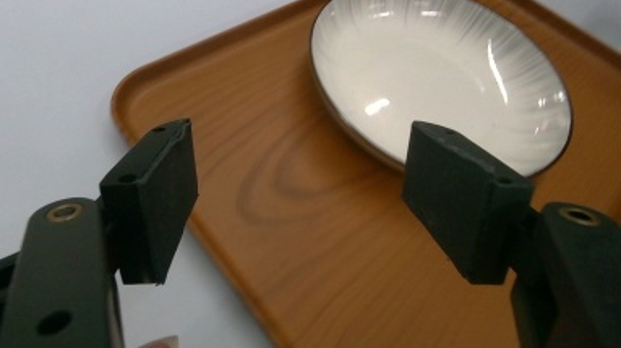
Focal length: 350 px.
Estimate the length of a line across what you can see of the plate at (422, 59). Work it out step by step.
Actual size ≈ 17.6 cm
Edge pixels: (314, 67), (563, 86)
Size in the image = √((563 - 314)² + (86 - 67)²) = 250 px
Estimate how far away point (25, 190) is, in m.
0.18
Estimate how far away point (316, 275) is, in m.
0.19
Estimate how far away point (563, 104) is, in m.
0.24
